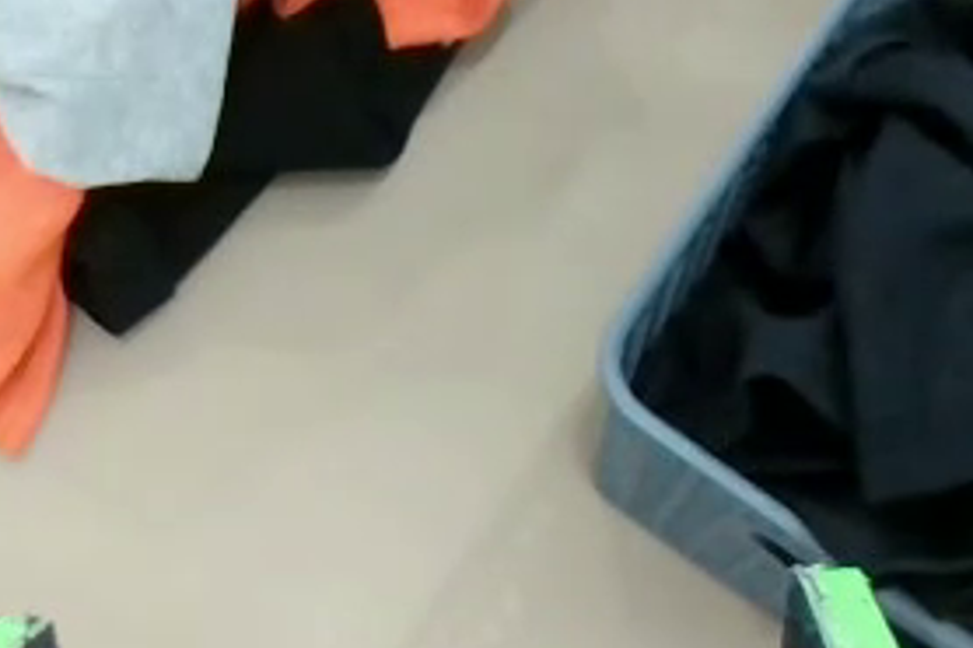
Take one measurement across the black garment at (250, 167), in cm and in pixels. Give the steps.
Real size ≈ 16.1 cm
Edge pixels: (110, 330), (380, 17)
Size in pixels = sqrt((380 - 110)^2 + (330 - 17)^2) = 413 px
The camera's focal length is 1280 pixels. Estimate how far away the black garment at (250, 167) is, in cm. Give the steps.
Distance = focal length * real size / size in pixels = 1280 * 16.1 / 413 = 49.9 cm
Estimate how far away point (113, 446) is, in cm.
46.4
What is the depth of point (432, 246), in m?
0.499
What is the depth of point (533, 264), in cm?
49.8
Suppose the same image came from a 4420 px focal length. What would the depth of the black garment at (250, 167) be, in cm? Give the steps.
Distance = focal length * real size / size in pixels = 4420 * 16.1 / 413 = 172.3 cm
